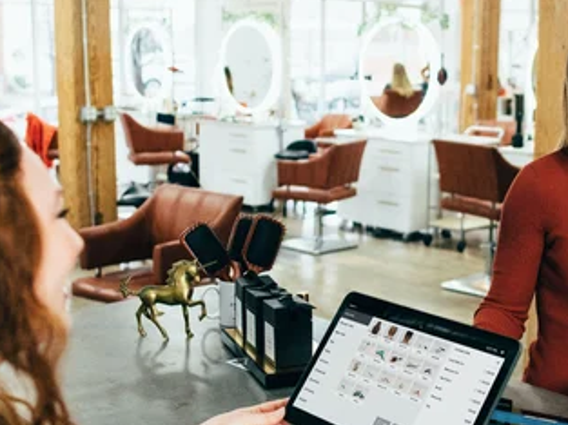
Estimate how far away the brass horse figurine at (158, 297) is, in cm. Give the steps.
Edge pixels: (134, 314), (208, 313)
Real size: about 17.5 cm
Size in the image = sqrt((208 - 134)^2 + (314 - 313)^2) = 74 px
Focal length: about 1050 px
Depth = focal length * real size / size in the image = 1050 * 17.5 / 74 = 248.3 cm
